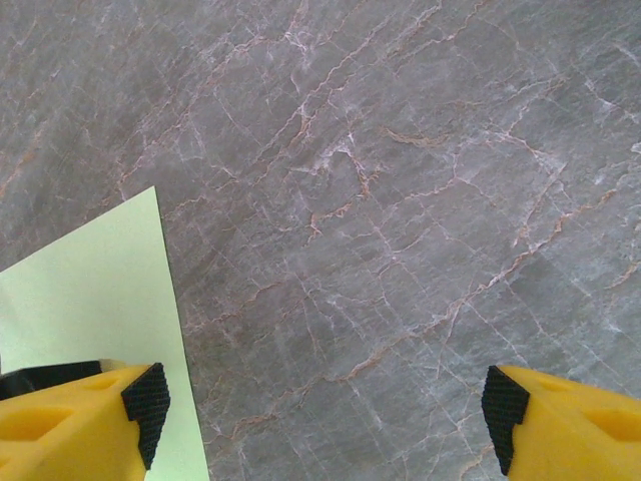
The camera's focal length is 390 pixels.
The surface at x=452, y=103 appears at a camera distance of 17 cm.
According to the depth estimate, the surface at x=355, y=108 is 19 cm from the camera.
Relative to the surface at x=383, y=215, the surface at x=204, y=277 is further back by 4 cm.
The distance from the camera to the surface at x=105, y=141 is 27 cm.
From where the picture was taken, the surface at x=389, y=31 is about 18 cm away.
